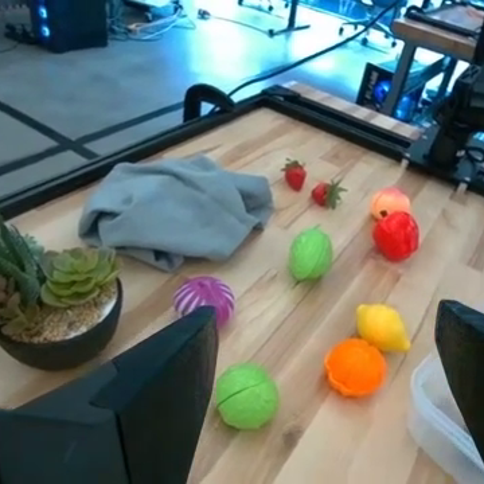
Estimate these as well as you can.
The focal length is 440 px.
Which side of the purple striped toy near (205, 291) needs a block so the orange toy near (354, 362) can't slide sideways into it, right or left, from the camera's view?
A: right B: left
A
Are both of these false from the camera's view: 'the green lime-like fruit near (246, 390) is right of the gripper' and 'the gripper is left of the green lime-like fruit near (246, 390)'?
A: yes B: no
A
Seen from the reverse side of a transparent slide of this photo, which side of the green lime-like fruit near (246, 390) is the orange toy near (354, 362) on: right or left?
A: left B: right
A
